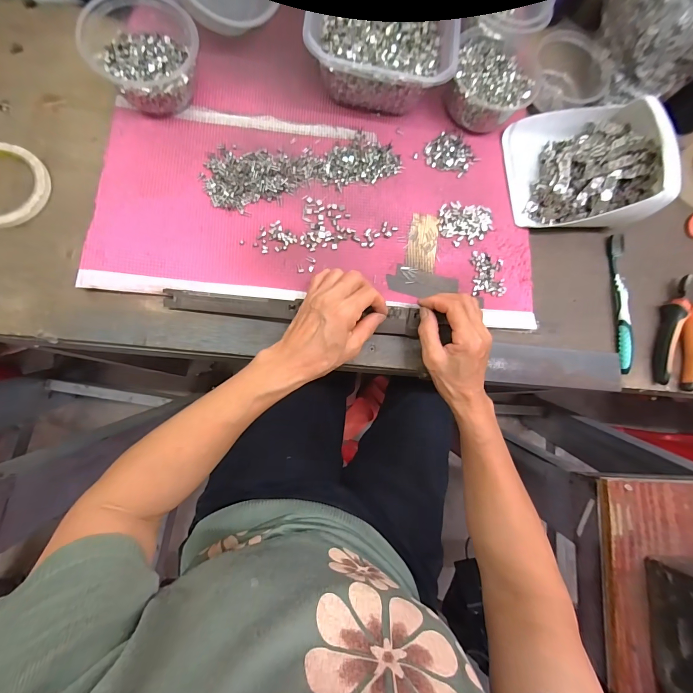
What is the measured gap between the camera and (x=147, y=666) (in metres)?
0.181

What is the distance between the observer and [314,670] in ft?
0.713

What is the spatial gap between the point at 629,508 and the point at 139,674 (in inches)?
21.78

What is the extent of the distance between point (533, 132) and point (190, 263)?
1.561ft

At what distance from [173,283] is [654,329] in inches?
24.18

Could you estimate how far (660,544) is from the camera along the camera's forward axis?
1.446 feet

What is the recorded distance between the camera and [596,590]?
0.450m

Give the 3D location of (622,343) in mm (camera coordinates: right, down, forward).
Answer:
(358, -4, 436)

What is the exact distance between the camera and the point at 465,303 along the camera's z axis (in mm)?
355

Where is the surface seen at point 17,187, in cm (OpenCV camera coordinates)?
(-37.4, -18.0, 38.3)

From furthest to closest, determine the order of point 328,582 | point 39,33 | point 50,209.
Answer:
point 39,33, point 50,209, point 328,582

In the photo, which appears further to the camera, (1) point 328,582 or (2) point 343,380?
(2) point 343,380

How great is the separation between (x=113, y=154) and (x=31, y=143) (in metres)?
0.097

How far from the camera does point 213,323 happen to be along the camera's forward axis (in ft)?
1.257

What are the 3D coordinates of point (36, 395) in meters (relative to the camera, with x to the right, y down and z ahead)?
(-0.737, 0.116, 0.799)

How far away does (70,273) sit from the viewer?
14.55 inches

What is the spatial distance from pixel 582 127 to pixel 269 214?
1.434 ft

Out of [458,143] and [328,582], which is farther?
[458,143]

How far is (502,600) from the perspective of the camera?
13.43 inches

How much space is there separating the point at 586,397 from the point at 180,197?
1371 mm

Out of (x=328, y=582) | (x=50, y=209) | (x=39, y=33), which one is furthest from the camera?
(x=39, y=33)

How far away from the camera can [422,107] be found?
44.9 cm

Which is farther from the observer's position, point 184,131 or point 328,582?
point 184,131
